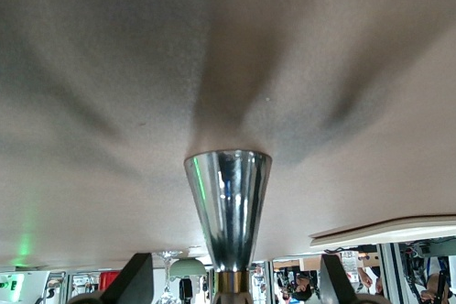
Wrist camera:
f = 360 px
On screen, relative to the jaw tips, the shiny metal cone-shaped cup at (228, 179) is higher.
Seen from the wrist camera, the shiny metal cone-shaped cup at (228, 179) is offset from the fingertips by 0.2 centimeters left.
